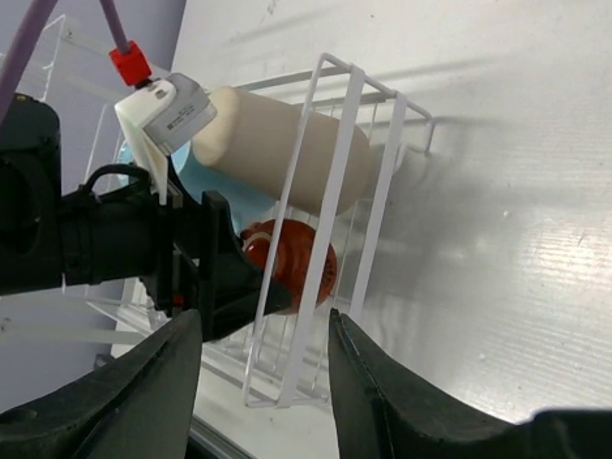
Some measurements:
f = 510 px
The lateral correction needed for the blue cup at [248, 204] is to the left.
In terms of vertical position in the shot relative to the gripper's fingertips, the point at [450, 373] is further down.
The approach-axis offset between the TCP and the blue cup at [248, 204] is 290 mm.
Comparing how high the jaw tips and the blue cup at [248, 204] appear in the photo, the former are lower.
